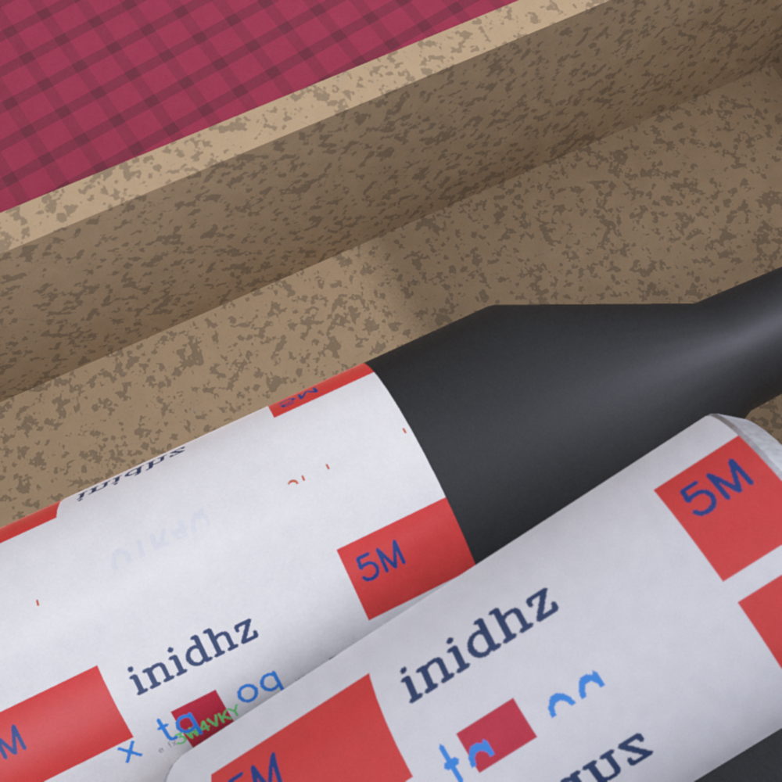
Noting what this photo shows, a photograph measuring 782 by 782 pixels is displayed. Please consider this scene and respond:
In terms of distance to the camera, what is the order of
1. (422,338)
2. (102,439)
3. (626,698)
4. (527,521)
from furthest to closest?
1. (102,439)
2. (422,338)
3. (527,521)
4. (626,698)

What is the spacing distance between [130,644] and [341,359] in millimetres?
124

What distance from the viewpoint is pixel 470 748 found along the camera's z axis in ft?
0.523

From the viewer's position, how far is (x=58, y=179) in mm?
323

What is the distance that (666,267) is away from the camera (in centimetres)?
30.6

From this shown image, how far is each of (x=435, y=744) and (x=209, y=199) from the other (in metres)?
0.150

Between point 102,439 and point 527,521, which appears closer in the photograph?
point 527,521

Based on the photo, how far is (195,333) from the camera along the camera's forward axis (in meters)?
0.300

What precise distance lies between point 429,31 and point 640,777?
0.870ft

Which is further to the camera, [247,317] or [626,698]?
[247,317]

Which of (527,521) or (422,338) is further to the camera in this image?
(422,338)

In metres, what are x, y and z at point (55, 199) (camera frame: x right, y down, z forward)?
(-0.082, -0.047, 0.234)

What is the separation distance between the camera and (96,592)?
0.654 feet

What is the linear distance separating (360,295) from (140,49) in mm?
125

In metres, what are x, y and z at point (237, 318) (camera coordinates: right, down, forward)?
(-0.048, -0.023, 0.302)

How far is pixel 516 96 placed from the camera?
0.896ft

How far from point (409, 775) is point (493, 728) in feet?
0.053

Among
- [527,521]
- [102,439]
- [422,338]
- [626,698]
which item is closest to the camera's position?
[626,698]

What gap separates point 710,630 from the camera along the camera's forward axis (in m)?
0.155

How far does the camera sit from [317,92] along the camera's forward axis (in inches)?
9.59

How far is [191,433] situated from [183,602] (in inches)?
3.85

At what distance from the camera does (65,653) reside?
0.195 m

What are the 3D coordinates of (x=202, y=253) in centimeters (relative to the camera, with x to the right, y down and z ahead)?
(-5.3, -3.9, 27.1)
